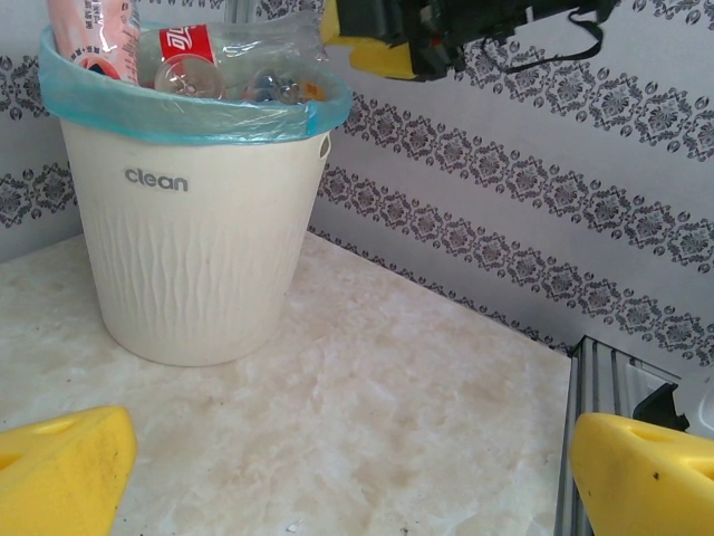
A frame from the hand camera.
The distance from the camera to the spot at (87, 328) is 49.8 centimeters.
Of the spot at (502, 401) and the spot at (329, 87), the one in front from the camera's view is the spot at (329, 87).
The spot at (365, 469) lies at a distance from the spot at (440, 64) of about 37.7 centimeters.
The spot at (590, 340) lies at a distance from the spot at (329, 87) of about 57.1 centimeters.
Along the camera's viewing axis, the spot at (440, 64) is 35.0 centimeters out.
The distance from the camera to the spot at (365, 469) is 43.5 centimeters.
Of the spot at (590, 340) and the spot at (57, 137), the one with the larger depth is the spot at (590, 340).
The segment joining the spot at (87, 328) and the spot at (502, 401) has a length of 50.7 centimeters.
